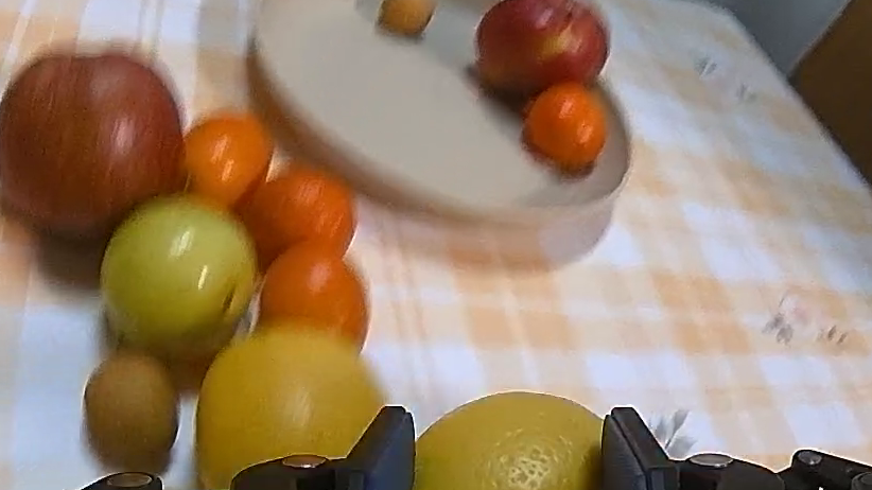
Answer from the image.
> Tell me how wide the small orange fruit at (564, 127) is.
My estimate is 1.6 in.
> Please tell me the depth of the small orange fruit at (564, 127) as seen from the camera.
Around 14.8 in.
